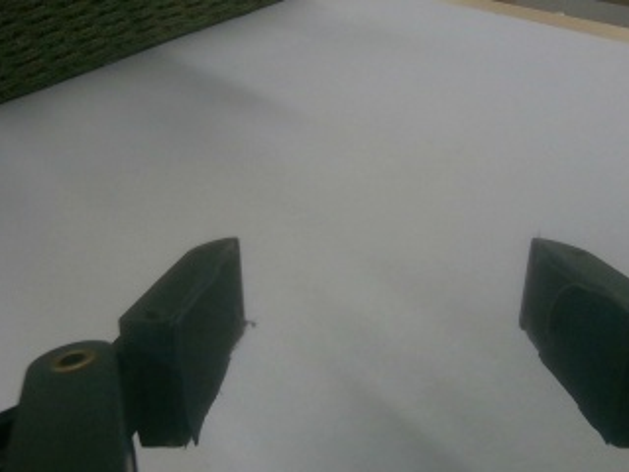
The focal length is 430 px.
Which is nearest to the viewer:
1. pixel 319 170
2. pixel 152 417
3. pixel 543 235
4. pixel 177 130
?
pixel 152 417

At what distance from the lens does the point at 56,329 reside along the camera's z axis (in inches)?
7.51

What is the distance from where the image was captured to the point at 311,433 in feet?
0.49

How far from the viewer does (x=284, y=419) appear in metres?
0.15

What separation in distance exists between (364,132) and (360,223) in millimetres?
84

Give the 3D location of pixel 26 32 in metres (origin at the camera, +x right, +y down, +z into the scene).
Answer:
(-0.216, -0.154, 0.337)

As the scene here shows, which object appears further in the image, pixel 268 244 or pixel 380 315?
pixel 268 244

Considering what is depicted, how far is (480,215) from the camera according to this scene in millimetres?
214

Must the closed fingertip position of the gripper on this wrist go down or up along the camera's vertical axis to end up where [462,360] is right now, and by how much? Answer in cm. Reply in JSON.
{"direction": "down", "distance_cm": 4.2}

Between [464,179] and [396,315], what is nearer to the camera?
[396,315]

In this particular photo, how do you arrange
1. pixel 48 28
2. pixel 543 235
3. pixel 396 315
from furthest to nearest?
pixel 48 28, pixel 543 235, pixel 396 315

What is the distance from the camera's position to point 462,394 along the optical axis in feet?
0.50

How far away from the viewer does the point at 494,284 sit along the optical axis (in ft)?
0.60

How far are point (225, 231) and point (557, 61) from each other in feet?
0.96

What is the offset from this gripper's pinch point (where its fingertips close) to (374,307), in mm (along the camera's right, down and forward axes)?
(9, 24, 71)

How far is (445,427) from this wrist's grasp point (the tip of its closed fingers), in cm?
7.4

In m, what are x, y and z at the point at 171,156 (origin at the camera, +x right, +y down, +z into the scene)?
(-0.089, -0.050, 0.277)

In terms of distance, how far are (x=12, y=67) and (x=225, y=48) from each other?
0.534 feet

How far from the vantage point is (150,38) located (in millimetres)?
401

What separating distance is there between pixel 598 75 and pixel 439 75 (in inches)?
4.65

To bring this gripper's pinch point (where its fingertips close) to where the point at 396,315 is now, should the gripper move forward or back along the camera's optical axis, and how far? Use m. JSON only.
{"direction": "forward", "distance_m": 0.066}

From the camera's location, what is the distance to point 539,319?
8.6cm

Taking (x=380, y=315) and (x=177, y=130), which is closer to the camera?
(x=380, y=315)

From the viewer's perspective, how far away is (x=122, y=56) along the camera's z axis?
1.285 ft

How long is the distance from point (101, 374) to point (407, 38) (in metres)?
0.39

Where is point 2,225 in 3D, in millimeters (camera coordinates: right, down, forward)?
(-169, -6, 244)
